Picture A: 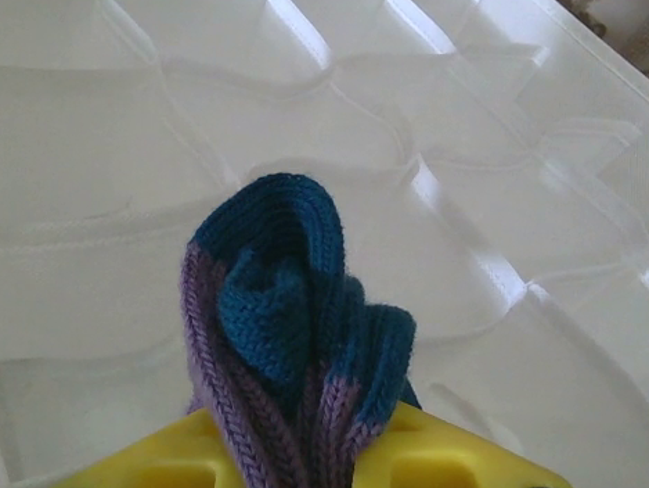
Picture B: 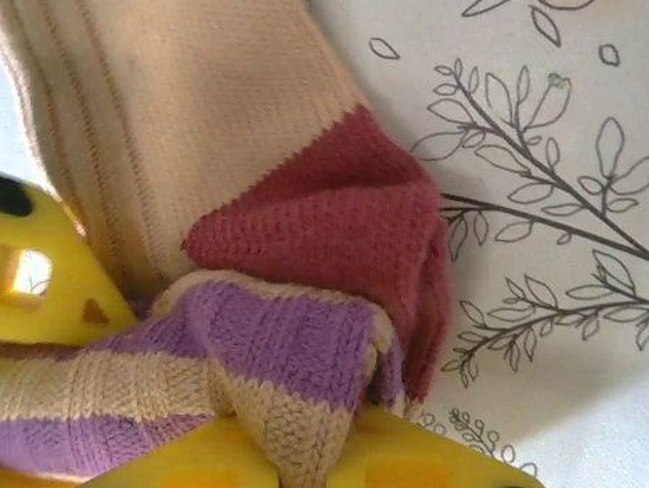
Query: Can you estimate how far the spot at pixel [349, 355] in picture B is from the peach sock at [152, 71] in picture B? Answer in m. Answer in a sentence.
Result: I'd say 0.068 m.
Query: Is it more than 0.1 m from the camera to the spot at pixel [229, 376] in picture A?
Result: No.
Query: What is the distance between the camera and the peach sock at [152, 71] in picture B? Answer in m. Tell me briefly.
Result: Around 0.104 m.
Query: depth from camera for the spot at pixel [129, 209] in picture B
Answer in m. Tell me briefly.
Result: 0.111 m, roughly.
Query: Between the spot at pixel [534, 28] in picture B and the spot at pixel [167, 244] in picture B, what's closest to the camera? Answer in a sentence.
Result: The spot at pixel [534, 28] in picture B is nearer the lens.
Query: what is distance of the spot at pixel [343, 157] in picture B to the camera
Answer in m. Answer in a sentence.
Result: Its depth is about 0.093 m.
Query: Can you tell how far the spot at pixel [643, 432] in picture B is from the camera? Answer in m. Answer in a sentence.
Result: It's 0.083 m away.
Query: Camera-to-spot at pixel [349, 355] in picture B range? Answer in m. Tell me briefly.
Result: About 0.075 m from the camera.
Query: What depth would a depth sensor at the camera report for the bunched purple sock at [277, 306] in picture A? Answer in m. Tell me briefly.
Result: Somewhere near 0.072 m.
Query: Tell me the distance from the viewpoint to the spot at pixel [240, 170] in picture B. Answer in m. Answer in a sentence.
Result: I'd say 0.101 m.
